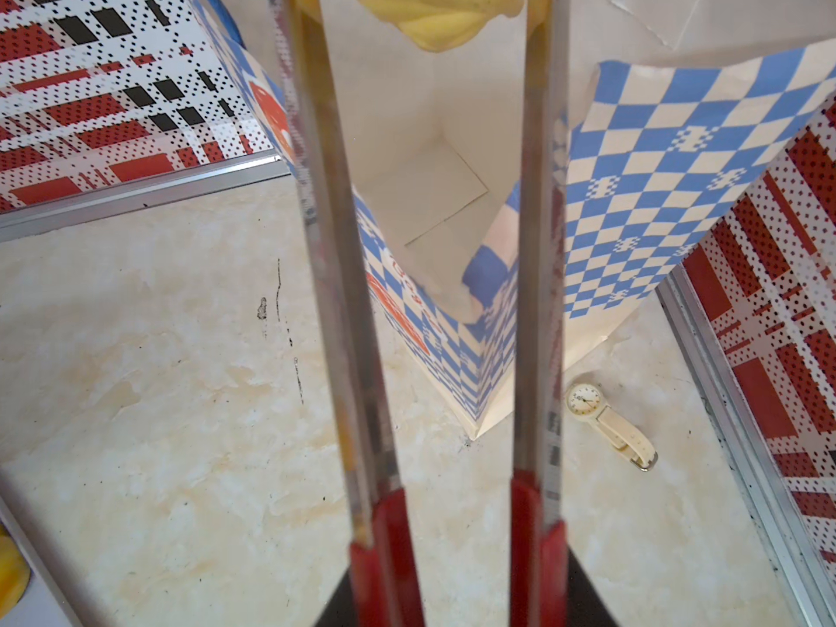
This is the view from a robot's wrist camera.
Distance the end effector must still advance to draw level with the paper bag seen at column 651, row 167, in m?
0.076 metres.
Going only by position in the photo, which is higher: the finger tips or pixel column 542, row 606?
The finger tips.
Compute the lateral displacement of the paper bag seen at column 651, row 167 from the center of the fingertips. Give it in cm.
Right 6.6 centimetres.
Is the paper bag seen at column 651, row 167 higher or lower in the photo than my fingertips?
Higher.
